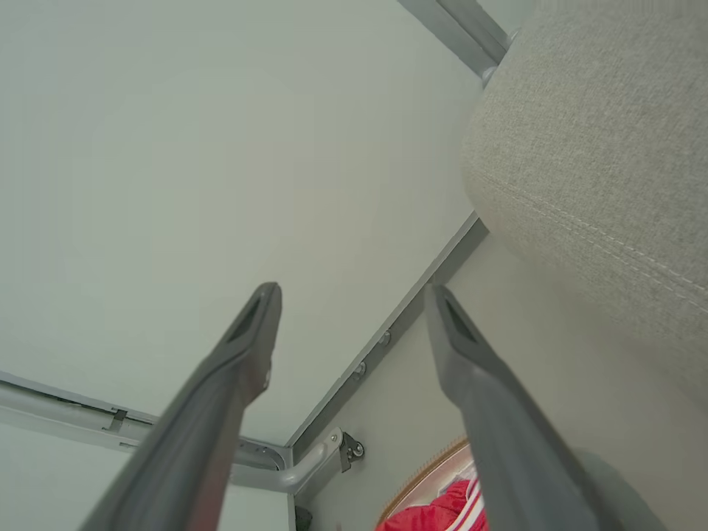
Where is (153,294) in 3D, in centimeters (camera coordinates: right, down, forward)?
(-38.4, 5.6, 67.3)

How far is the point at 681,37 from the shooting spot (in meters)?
0.188

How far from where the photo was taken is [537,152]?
10.60 inches

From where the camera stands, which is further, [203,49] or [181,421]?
[203,49]

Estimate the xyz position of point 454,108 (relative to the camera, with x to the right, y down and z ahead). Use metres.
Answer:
(0.172, -0.271, 0.625)

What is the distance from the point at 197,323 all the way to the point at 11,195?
373 mm

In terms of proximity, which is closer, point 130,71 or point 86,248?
point 130,71

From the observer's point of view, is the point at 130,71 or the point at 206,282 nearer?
the point at 130,71

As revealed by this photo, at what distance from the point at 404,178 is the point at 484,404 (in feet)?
2.062

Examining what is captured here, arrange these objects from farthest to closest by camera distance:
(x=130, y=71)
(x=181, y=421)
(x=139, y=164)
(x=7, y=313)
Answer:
(x=7, y=313) → (x=139, y=164) → (x=130, y=71) → (x=181, y=421)

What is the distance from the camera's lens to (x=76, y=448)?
63.2cm

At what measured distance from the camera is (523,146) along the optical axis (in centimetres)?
28.4

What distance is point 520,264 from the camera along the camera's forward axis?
67.3 cm

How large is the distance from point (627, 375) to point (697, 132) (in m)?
0.388

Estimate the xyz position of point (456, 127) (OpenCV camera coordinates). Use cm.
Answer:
(18.1, -24.4, 64.3)

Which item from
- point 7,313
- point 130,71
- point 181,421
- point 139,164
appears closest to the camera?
point 181,421

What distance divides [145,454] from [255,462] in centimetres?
96.4

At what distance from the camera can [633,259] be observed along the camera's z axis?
0.197 m

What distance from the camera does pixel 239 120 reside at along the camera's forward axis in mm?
570

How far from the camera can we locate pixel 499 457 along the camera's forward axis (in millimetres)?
65

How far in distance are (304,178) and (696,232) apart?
21.48 inches

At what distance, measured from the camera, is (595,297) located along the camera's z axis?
9.49 inches

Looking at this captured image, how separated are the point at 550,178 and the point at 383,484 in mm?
677
